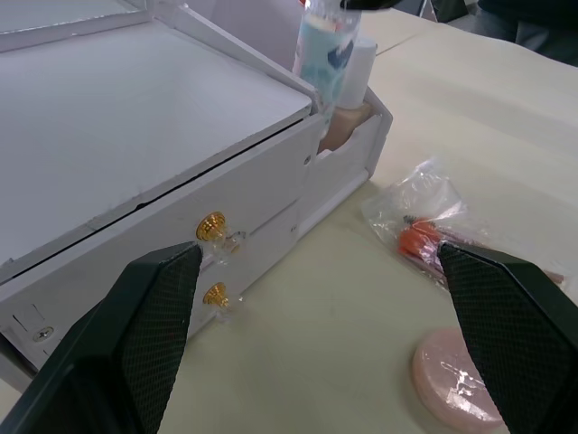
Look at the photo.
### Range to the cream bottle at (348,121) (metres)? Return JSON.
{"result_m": 0.259}

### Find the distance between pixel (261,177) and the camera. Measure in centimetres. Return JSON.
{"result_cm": 15.9}

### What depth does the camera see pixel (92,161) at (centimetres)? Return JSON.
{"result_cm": 12.2}

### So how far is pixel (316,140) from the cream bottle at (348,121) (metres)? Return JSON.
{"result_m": 0.085}

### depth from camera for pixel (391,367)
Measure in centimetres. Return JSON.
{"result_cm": 20.0}

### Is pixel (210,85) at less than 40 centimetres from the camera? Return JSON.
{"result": true}

